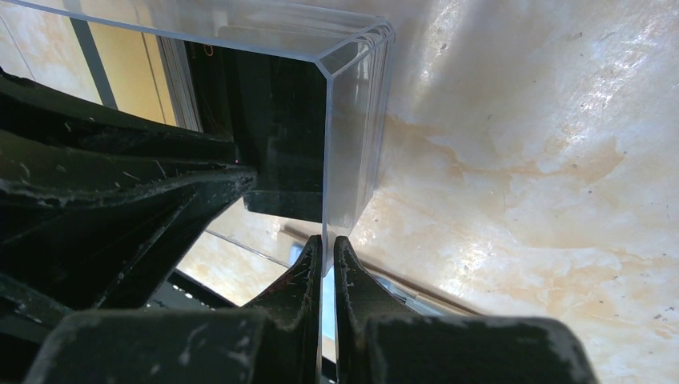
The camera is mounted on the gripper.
The scene depth at the point at (395, 251) is 210 mm.
From the lens, the point at (72, 299) is about 97 mm away.
The camera sees the point at (94, 138) at a depth of 101 mm.
Measured from the camera, the closer of the point at (16, 217) and the point at (547, 58) is the point at (16, 217).
The direct distance between the point at (94, 138) and the point at (72, 299) works out to 47 mm.
